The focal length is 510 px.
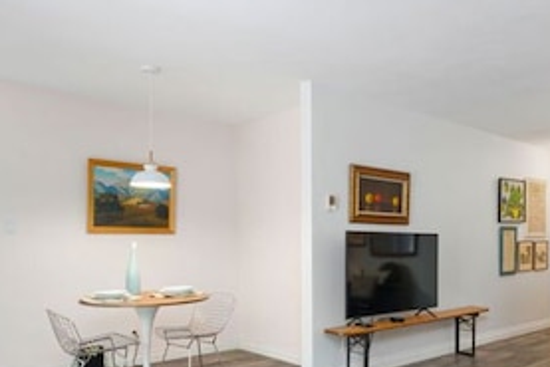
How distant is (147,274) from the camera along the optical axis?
17.4ft

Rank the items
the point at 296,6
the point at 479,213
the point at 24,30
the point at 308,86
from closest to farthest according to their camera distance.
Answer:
the point at 296,6 < the point at 24,30 < the point at 308,86 < the point at 479,213

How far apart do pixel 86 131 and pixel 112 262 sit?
1246mm

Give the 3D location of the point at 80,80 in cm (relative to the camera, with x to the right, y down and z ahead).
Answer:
(-155, -81, 467)

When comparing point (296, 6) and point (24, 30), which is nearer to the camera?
point (296, 6)

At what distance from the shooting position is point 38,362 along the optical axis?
4.64 meters

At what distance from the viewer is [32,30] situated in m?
3.66

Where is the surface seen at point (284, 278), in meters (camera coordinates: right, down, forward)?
(0.14, 1.00, 5.21)

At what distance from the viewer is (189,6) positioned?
3.17 m

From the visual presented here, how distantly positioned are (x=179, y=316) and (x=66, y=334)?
1652mm

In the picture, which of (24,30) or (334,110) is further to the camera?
(334,110)

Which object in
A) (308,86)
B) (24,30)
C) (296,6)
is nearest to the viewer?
(296,6)

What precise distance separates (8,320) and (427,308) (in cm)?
375

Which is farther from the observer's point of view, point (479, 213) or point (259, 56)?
point (479, 213)

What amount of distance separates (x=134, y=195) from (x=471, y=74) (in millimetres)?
3343

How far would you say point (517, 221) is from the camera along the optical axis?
6252 mm

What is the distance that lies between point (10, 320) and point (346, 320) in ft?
9.38

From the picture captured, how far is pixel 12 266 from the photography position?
4653mm

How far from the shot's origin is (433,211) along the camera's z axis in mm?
5329

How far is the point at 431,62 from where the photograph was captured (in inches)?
151

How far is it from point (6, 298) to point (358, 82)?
3490mm

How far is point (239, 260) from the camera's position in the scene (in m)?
5.85

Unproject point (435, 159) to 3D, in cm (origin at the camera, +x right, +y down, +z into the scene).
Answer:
(178, -24, 542)
